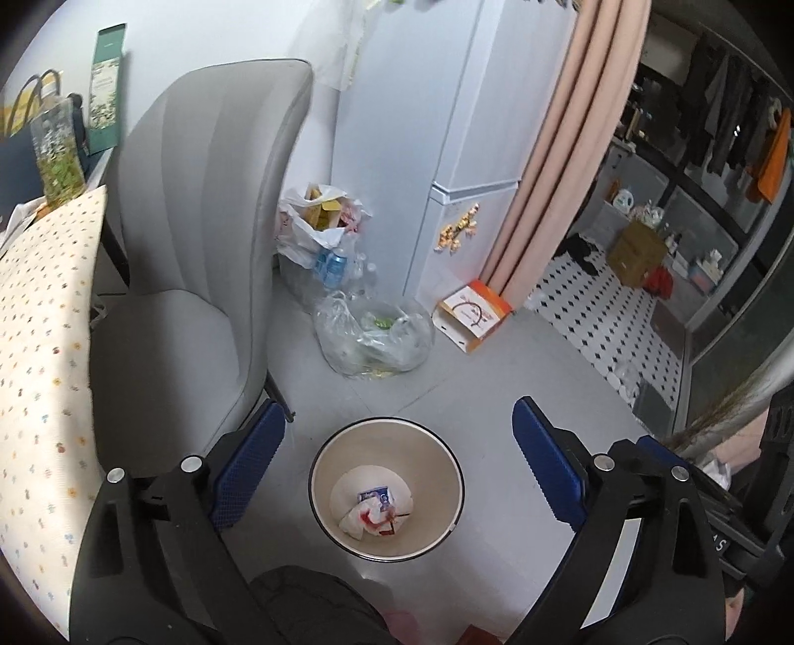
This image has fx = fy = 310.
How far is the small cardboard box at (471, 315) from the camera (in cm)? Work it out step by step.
True span ≈ 21.2 cm
Edge pixels: (450, 296), (491, 333)
Span in pixels = √((491 - 450)² + (333 - 296)²) = 55 px
Depth = focal length · true span / span in pixels = 310 · 21.2 / 55 = 119.5 cm
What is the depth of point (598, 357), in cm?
127.2
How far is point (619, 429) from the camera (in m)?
1.010
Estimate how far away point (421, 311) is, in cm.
84.7
